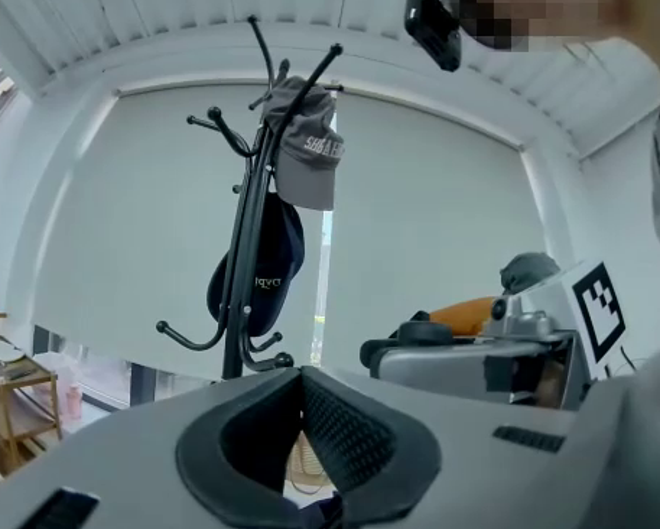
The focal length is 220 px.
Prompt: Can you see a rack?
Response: Yes.

